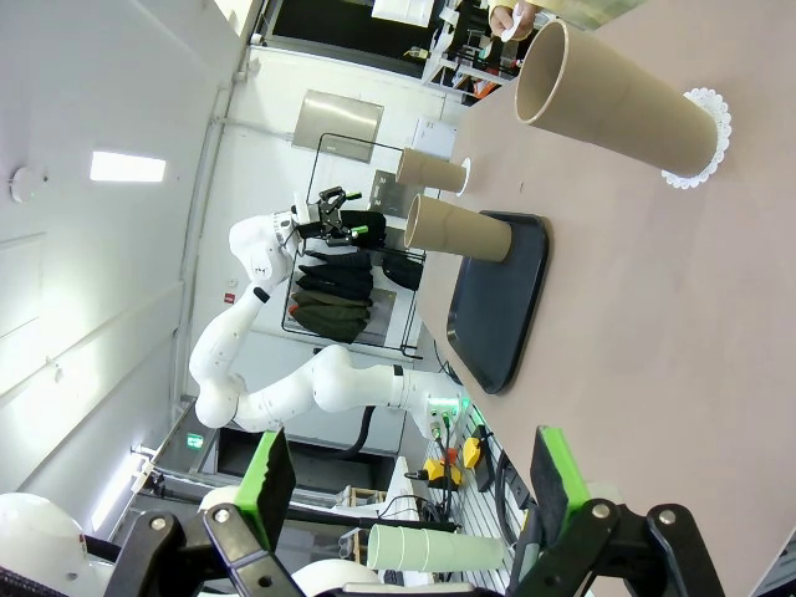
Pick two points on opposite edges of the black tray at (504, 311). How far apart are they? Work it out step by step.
True size ~ 26.7 cm
Opposite edges: (472, 376), (519, 214)
Size in the image = sqrt((519 - 472)**2 + (376 - 214)**2) = 169 px
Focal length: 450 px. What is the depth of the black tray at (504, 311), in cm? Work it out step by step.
Depth = focal length * true size / size in the image = 450 * 26.7 / 169 = 71.1 cm
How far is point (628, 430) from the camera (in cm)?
35.2
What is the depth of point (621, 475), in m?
0.346
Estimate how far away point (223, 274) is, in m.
4.275
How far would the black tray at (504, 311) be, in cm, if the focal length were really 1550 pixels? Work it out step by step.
Depth = focal length * true size / size in the image = 1550 * 26.7 / 169 = 244.9 cm
